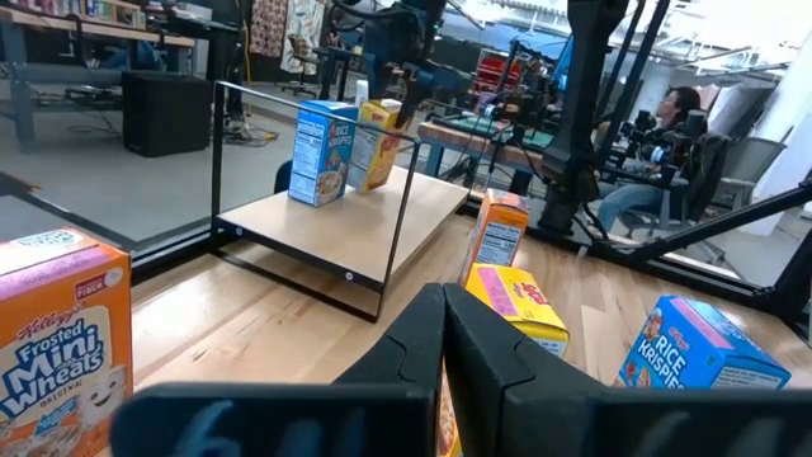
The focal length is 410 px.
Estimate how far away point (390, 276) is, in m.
0.384
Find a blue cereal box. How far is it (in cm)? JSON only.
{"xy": [692, 353], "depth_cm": 25.9}
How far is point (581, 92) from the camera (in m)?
0.628
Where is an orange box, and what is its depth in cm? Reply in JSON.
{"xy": [66, 328], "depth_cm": 18.2}
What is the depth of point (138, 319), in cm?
32.6
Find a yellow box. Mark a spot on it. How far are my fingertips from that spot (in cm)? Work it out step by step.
Where the fingertips would meet: at (447, 304), depth ≈ 11.0 cm
Yellow box: at (503, 286), depth ≈ 25.0 cm
Ahead = object depth - fingertip depth = 25.0 - 11.0 = 14.0 cm
Right of the fingertips ≈ 4.7 cm
Down from the fingertips ≈ 1.4 cm
Straight-line distance = √(ahead² + right² + down²) = √(14.0² + 4.7² + 1.4²) = 14.8 cm
